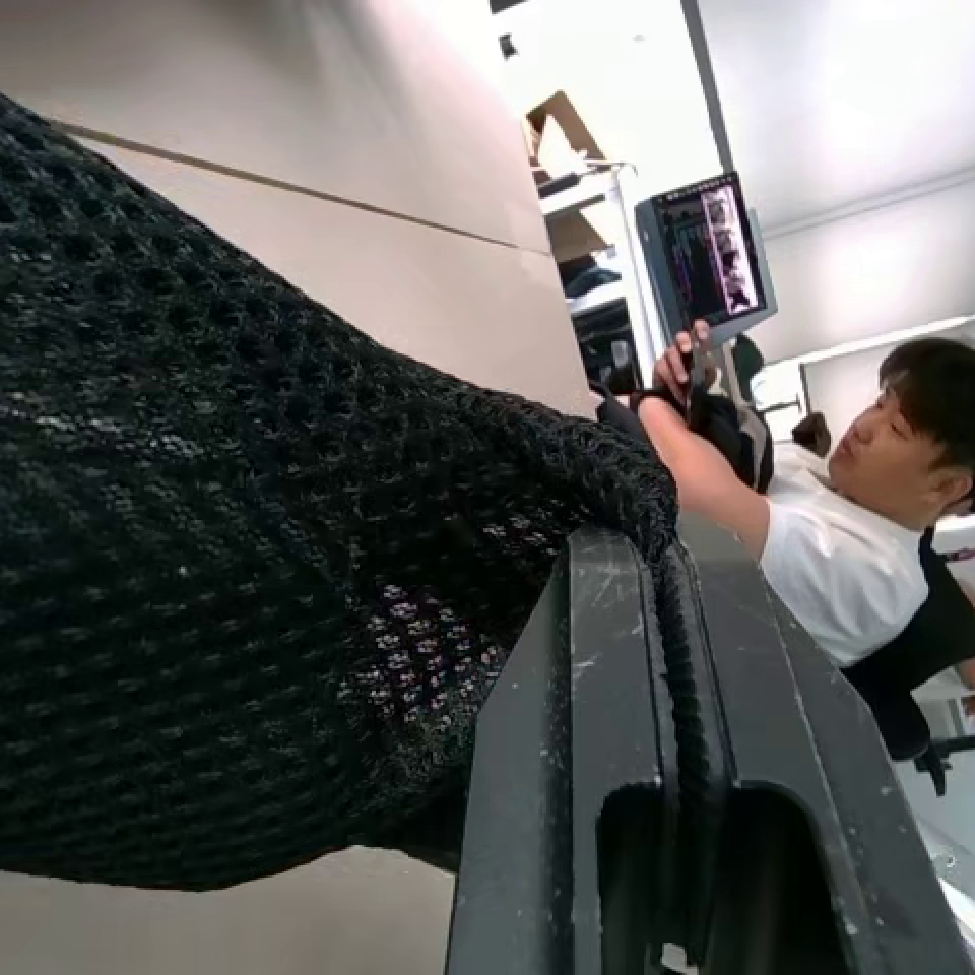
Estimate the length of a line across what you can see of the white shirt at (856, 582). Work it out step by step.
True size ≈ 20.8 cm
Edge pixels: (770, 516), (907, 621)
Size in the image = √((907 − 770)² + (621 − 516)²) = 173 px
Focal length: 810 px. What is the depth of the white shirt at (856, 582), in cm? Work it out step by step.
Depth = focal length × true size ÷ size in the image = 810 × 20.8 ÷ 173 = 97.4 cm
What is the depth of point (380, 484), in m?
0.10
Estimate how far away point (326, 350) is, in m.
0.10
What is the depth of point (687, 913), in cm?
6.2
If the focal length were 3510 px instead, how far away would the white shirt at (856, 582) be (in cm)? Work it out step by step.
Depth = focal length × true size ÷ size in the image = 3510 × 20.8 ÷ 173 = 422.0 cm
